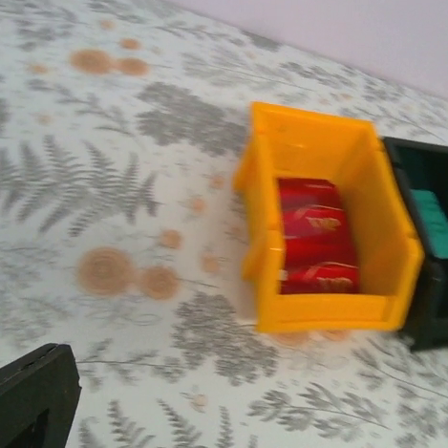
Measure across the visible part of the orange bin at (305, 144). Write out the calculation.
Actual size ≈ 18.2 cm
Edge pixels: (326, 115), (330, 328)
Apparent size = √((330 − 326)² + (328 − 115)²) = 213 px
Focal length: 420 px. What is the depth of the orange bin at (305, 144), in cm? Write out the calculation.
Depth = focal length × actual size / apparent size = 420 × 18.2 / 213 = 35.9 cm
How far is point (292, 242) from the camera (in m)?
0.353
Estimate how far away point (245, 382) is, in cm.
29.6
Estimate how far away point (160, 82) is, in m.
0.438
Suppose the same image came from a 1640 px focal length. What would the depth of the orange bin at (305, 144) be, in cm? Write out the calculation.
Depth = focal length × actual size / apparent size = 1640 × 18.2 / 213 = 140.1 cm
